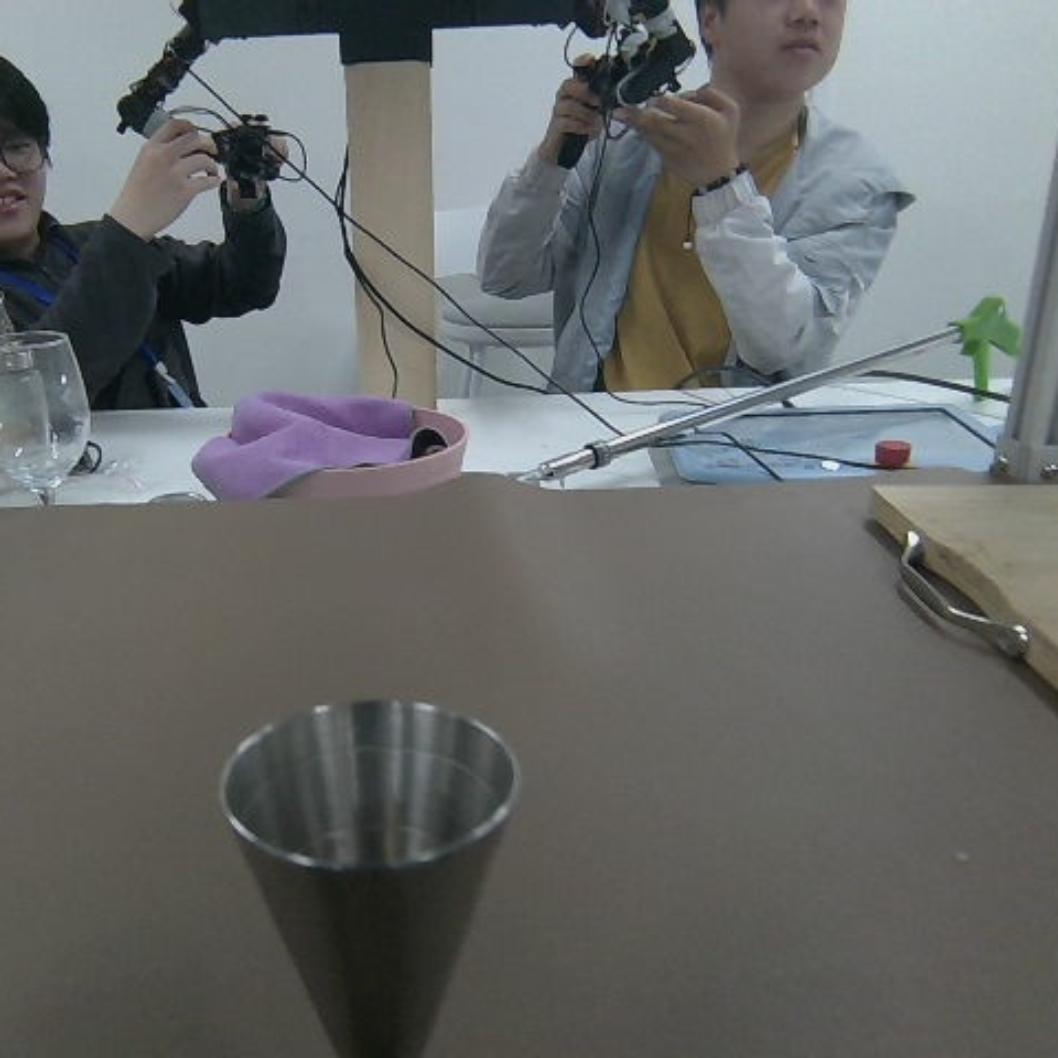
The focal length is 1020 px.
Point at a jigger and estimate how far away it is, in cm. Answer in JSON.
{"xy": [369, 810], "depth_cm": 17.9}
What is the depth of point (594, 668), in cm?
42.6
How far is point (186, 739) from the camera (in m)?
0.39
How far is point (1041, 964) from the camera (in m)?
0.27
